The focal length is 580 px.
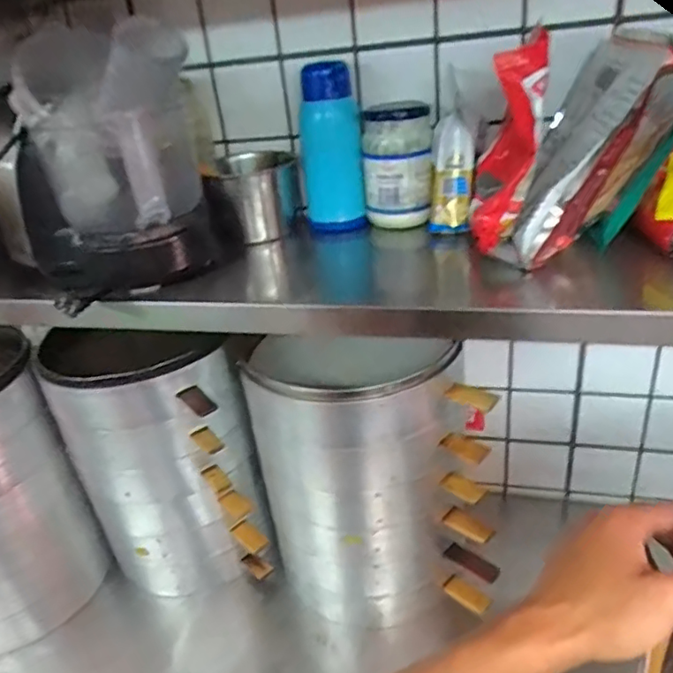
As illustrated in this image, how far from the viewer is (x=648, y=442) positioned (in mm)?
889

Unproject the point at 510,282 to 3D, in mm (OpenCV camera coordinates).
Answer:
(185, -58, 615)

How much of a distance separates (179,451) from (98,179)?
35.7 centimetres

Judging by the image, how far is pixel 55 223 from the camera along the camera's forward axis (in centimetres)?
67.5

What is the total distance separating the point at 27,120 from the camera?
57.3 centimetres

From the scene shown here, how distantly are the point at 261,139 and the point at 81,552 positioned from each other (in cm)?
68.7

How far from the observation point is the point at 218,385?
0.774m

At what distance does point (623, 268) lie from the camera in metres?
0.638

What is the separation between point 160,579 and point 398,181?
26.49 inches

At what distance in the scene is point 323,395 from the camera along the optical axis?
0.665m

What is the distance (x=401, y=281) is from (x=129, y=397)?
14.81 inches

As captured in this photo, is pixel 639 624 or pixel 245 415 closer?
pixel 639 624

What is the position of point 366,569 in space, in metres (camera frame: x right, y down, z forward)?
(0.040, 0.308, 0.769)

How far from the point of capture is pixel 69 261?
0.686m

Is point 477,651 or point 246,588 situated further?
point 246,588

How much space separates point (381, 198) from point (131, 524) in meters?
0.571

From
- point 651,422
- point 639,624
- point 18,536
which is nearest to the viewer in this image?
point 639,624

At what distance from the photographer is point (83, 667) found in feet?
2.591

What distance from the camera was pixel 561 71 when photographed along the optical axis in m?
0.672

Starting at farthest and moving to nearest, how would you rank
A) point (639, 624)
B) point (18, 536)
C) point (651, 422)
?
1. point (651, 422)
2. point (18, 536)
3. point (639, 624)

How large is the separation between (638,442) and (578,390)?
0.127m

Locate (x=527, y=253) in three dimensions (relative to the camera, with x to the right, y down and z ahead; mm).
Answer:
(198, -87, 603)

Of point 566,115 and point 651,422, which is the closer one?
point 566,115
